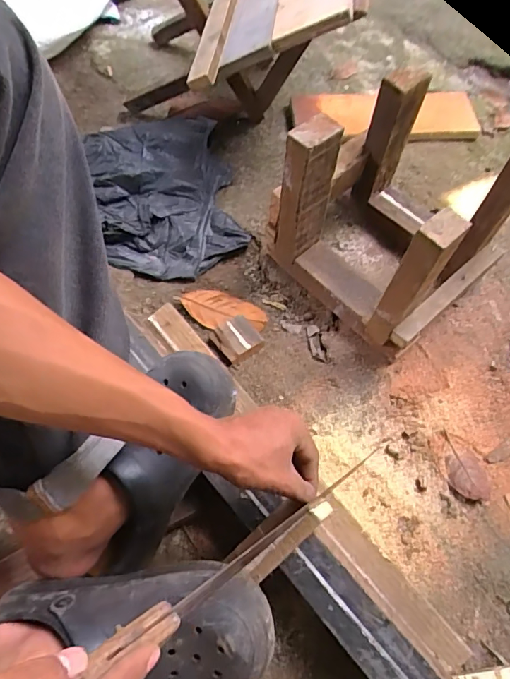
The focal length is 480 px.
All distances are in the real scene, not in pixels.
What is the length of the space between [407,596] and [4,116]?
54.8 cm

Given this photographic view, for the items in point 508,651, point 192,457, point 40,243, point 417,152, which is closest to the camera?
point 40,243

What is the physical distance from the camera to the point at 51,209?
34.4 cm

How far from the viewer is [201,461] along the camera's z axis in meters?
0.378

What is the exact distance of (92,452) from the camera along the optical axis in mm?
427

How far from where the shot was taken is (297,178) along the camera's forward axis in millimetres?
609

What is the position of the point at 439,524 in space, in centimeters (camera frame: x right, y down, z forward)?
(23.2, 23.2, 60.7)

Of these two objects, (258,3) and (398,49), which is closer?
(258,3)

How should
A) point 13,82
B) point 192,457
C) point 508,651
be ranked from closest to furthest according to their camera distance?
point 13,82, point 192,457, point 508,651

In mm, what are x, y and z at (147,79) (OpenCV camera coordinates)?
(-210, -511, 948)

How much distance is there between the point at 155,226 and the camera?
794 mm

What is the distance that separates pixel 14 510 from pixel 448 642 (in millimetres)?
437

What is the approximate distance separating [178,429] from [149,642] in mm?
132

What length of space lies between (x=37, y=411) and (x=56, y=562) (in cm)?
23.6

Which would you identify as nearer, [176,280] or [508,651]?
[508,651]

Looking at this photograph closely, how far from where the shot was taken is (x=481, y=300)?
2.518 ft

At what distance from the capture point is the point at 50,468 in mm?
407

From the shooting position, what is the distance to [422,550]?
0.591 metres

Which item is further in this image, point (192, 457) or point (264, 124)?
point (264, 124)

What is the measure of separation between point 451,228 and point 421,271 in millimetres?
58

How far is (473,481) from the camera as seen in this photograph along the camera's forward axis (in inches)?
24.56

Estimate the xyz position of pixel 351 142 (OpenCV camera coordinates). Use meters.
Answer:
(0.145, -0.297, 0.726)

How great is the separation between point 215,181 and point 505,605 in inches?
29.47
